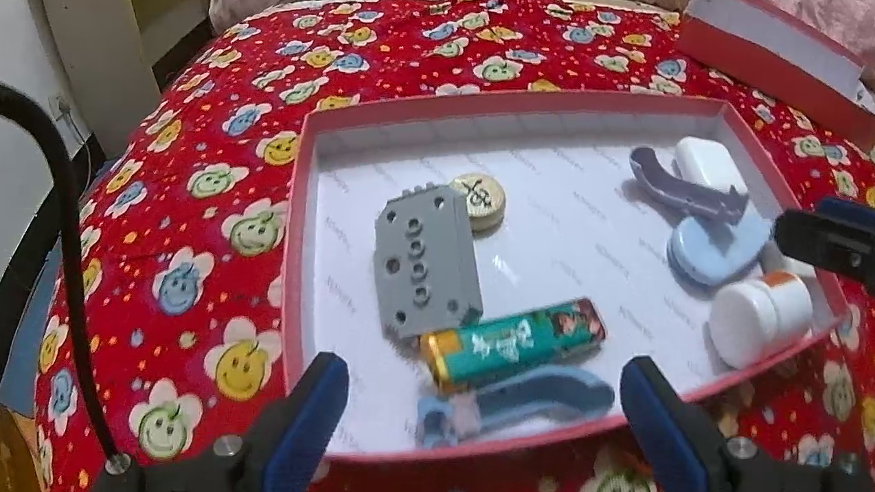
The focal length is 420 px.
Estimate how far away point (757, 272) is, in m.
0.210
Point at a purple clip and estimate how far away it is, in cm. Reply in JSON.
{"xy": [689, 191], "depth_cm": 21.9}
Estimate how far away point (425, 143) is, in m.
0.236
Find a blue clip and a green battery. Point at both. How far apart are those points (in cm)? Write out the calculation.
Blue clip: at (514, 404), depth: about 15.8 cm
Green battery: at (517, 340), depth: about 15.9 cm
Difference across the image: about 2.6 cm
Depth difference = 15.9 - 15.8 = 0.1 cm
Distance = sqrt(difference across the image^2 + depth difference^2) = sqrt(2.6^2 + 0.1^2) = 2.6 cm
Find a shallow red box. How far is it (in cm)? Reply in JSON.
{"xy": [297, 218], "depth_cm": 17.6}
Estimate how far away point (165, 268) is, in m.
0.181
